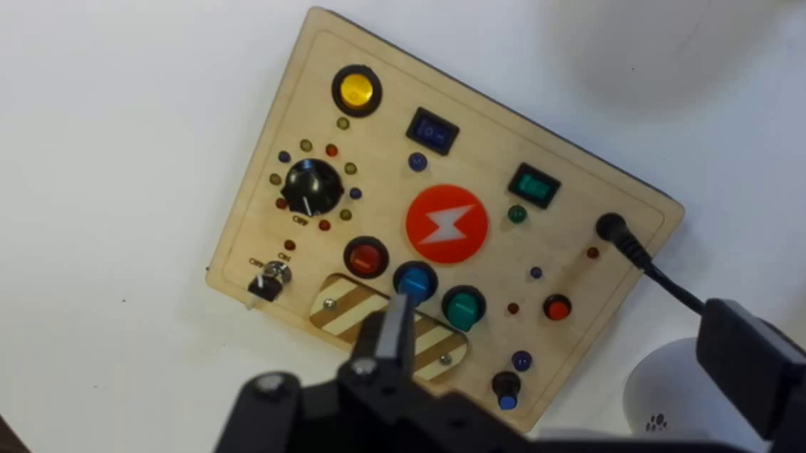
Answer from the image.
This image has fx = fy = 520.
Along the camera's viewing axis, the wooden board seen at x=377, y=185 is 24.6 centimetres out.
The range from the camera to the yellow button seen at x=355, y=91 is 23.0 centimetres.
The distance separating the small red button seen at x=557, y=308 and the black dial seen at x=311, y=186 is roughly 13.0 centimetres.
